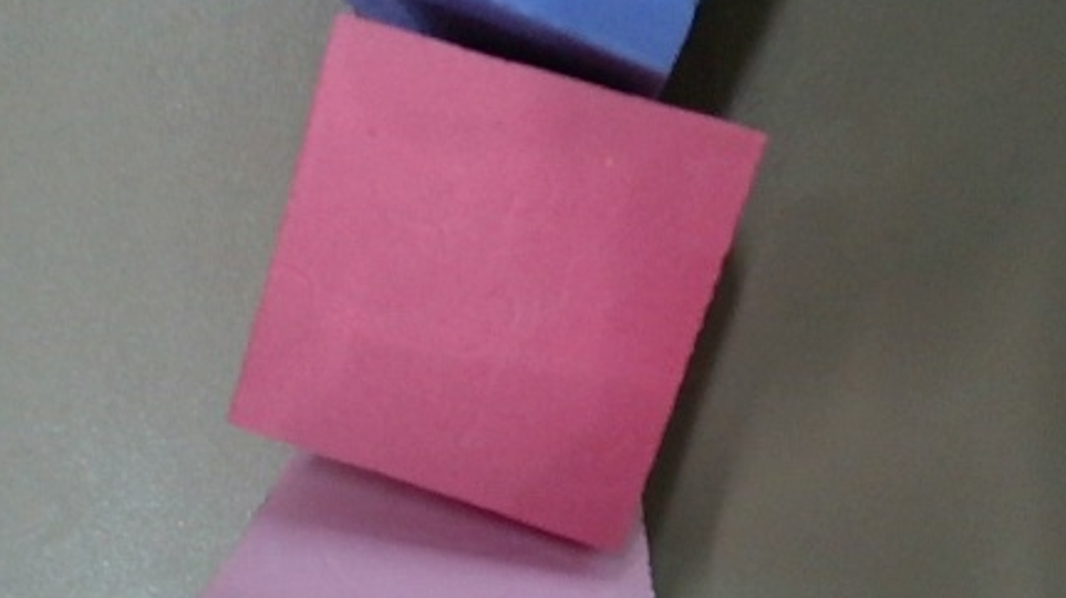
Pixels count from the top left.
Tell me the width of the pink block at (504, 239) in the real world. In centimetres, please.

approximately 5.8 centimetres

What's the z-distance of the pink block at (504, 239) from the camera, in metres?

approximately 0.131 metres

